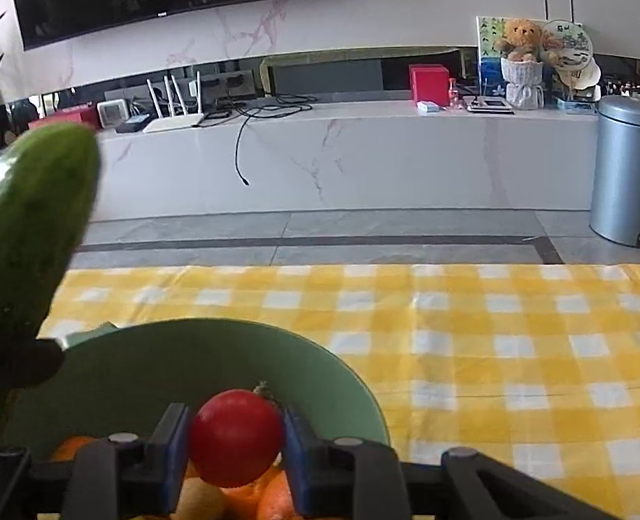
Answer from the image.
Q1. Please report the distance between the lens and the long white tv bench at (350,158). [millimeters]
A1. It's 1618 millimeters away.

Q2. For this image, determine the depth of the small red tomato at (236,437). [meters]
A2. The small red tomato at (236,437) sits about 0.119 meters away.

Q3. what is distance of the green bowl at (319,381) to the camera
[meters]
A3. I'd estimate 0.250 meters.

